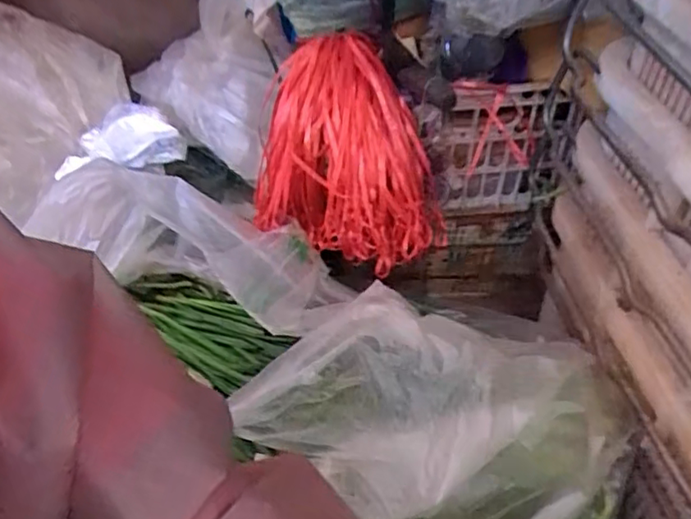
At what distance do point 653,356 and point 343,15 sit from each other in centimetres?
44.3

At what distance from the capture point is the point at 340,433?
43.1cm

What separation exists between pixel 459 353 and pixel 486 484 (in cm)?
10.2

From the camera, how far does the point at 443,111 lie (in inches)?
24.27

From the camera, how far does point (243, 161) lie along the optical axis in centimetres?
80.3

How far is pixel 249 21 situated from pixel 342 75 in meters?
0.295

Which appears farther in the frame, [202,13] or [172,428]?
[202,13]

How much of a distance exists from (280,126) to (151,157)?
227 mm

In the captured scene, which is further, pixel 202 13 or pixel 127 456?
pixel 202 13

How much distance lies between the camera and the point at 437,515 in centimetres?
44.2

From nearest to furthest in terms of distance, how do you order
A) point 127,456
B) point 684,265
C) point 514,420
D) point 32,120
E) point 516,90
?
point 127,456 → point 514,420 → point 684,265 → point 516,90 → point 32,120

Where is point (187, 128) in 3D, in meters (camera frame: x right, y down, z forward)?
(-0.213, -0.176, 0.809)

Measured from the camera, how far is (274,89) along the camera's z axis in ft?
2.547

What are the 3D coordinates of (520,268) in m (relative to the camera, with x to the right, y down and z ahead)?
(0.238, 0.012, 0.815)

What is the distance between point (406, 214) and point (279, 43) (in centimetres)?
34.4

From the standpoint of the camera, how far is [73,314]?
22.8 centimetres

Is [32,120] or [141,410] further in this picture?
[32,120]

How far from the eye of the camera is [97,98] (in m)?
0.791

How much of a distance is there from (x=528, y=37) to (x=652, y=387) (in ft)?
1.125

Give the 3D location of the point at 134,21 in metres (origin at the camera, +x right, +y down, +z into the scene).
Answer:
(-0.313, -0.354, 0.894)

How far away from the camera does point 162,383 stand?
0.254 meters

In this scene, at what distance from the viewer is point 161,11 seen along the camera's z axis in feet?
2.810

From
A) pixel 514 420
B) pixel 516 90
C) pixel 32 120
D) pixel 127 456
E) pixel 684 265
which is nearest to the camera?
pixel 127 456
